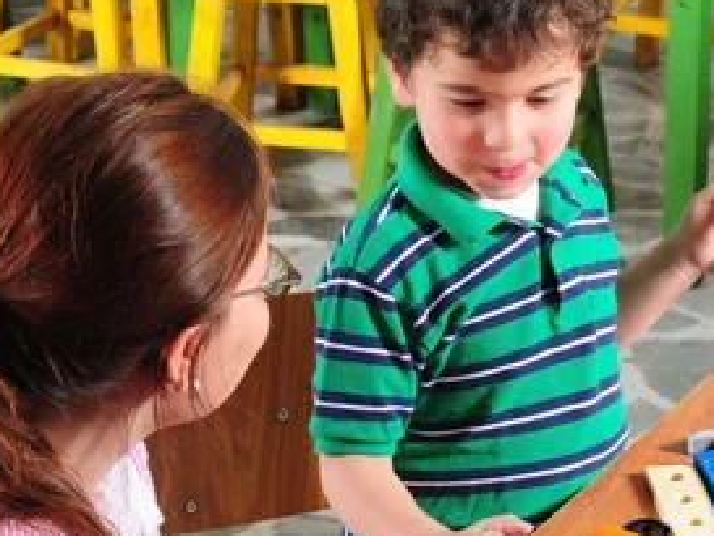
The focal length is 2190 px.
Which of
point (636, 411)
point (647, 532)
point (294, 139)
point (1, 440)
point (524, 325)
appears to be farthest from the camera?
point (294, 139)

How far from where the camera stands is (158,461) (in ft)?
6.60

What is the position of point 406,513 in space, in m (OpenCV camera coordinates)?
(0.04, 0.21, 1.84)

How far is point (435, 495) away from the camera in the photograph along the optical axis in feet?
6.65

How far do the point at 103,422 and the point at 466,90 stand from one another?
0.58 meters

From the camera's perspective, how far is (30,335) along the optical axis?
1382 millimetres

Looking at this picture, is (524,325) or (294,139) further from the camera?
(294,139)

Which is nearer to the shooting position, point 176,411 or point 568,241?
point 176,411

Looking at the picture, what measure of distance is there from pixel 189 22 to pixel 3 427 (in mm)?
3014

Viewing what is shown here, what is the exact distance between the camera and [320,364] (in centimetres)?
192

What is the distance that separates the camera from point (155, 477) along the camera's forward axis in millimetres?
2018

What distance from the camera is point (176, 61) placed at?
14.4 feet

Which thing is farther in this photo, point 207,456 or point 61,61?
point 61,61

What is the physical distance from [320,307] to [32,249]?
61cm

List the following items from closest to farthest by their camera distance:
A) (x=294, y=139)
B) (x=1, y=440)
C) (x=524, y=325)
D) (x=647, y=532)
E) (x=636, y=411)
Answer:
(x=1, y=440)
(x=647, y=532)
(x=524, y=325)
(x=636, y=411)
(x=294, y=139)

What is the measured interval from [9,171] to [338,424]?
59 cm

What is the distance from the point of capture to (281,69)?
4.48 meters

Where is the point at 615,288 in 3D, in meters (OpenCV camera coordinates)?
(0.25, 0.02, 2.12)

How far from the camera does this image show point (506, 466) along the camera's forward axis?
202 cm

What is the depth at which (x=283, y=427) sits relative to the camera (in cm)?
207

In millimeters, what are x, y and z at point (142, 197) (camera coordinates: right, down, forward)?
(-133, -44, 1370)

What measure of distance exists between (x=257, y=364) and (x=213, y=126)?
0.63m

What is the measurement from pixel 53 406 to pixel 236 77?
10.7 ft
